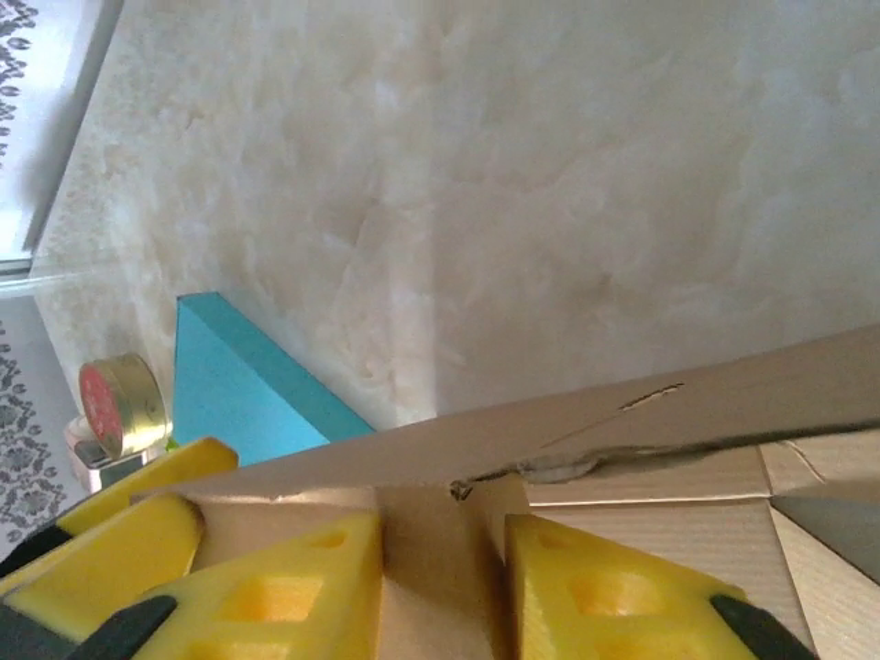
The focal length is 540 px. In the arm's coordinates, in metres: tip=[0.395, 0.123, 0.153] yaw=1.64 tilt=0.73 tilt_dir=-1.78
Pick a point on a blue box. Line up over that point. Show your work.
Blue box: pixel (242, 392)
Where the gripper would land: (443, 540)
Error right in the picture ≈ -0.261 m
Error up in the picture ≈ -0.070 m (measured in the arm's xy plane; from this camera angle, the point appears above the landing spot)
Picture right, in the arm's axes = (cos(yaw), sin(yaw)) = (cos(1.64), sin(1.64)) = (-0.069, 0.998)
Picture up, in the arm's axes = (-sin(yaw), cos(yaw)) = (-0.998, -0.069)
Move = error right * picture right + error up * picture up = -0.261 * (-0.069, 0.998) + (-0.070) * (-0.998, -0.069) = (0.088, -0.256) m
New position = tip + move = (0.395, 0.123) + (0.088, -0.256) = (0.483, -0.133) m
Length of the move = sqrt(0.088^2 + (-0.256)^2) = 0.271 m
Lined up already (within 0.02 m)? 0.271 >= 0.02, so no
